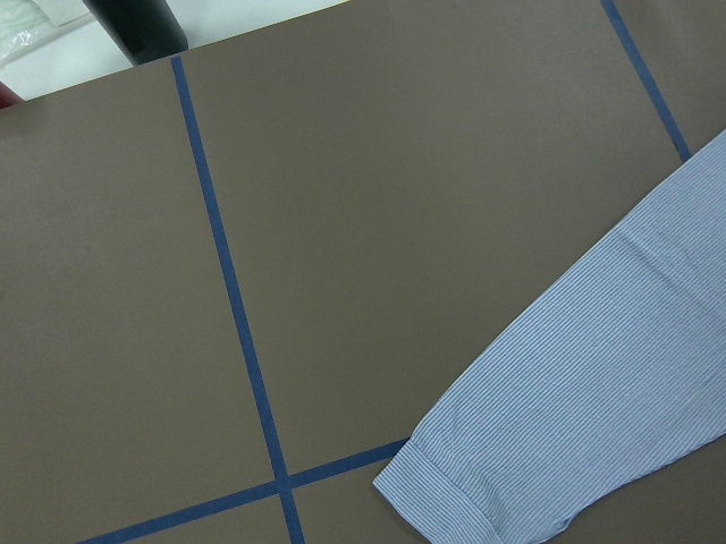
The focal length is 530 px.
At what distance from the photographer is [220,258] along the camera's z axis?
45.2cm

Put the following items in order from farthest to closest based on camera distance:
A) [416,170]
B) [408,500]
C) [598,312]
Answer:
[416,170], [598,312], [408,500]

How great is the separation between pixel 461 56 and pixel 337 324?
0.271 metres

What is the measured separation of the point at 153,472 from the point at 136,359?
9.0 cm

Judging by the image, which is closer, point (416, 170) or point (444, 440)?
point (444, 440)

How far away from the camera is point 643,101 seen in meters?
0.463

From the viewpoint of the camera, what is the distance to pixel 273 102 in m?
0.484

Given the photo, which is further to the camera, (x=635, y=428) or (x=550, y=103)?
(x=550, y=103)

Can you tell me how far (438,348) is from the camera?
0.424 metres

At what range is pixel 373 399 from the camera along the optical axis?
1.370ft

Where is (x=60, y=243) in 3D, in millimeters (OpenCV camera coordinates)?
(-267, -28, 464)

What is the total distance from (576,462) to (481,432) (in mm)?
73

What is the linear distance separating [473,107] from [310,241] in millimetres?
189

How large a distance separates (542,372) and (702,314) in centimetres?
13.6

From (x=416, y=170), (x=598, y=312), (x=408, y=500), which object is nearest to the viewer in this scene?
(x=408, y=500)

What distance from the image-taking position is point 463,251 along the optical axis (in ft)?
1.447

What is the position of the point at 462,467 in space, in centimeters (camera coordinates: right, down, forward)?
(7.5, 14.6, 39.9)

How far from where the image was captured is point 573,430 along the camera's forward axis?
402 mm

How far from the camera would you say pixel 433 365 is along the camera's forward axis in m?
0.421

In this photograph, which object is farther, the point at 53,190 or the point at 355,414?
the point at 53,190

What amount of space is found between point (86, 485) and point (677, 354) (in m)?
0.475

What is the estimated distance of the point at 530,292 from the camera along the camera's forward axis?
43.0cm

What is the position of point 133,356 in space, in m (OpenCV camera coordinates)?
(-0.191, 0.067, 0.437)
